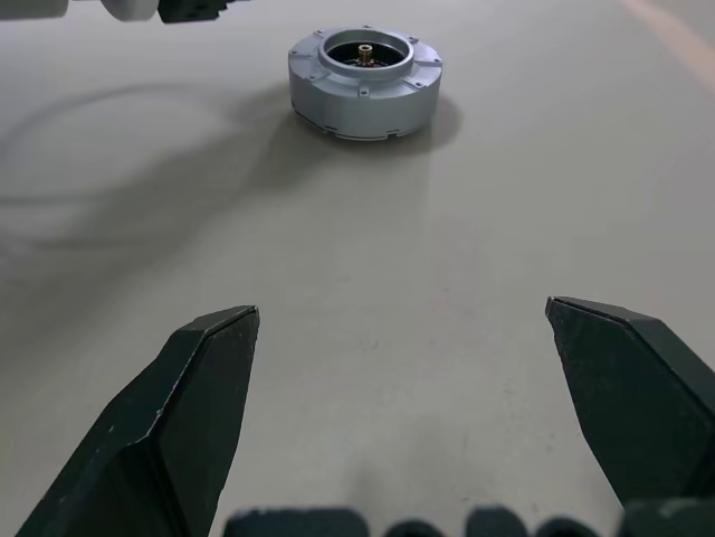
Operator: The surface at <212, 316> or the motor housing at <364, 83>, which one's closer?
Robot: surface at <212, 316>
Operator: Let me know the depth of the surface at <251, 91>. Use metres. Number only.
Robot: 0.288
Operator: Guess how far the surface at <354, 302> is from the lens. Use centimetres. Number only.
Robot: 18.6
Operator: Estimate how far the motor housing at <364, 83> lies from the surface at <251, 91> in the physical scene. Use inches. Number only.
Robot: 3.6
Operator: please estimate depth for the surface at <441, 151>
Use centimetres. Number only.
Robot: 25.1
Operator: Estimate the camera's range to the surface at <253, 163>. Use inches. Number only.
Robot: 9.6
